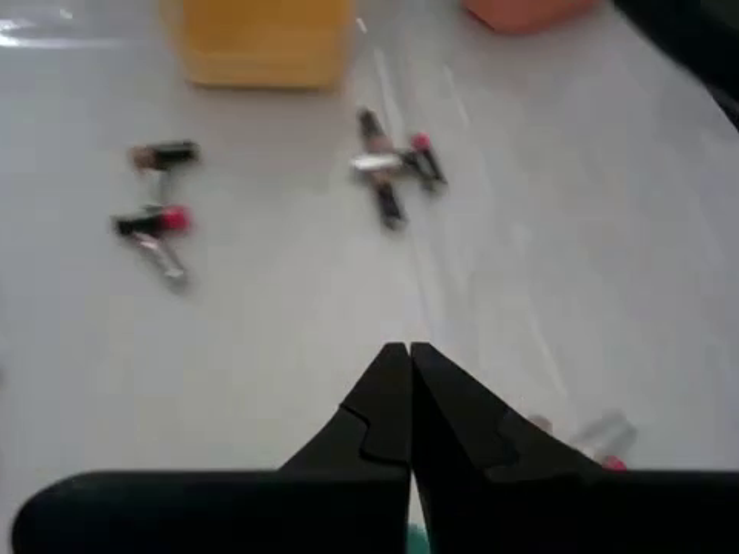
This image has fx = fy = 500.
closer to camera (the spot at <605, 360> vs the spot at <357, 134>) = spot at <605, 360>
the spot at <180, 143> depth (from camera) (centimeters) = 37.7
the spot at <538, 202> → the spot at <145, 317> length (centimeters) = 28.6
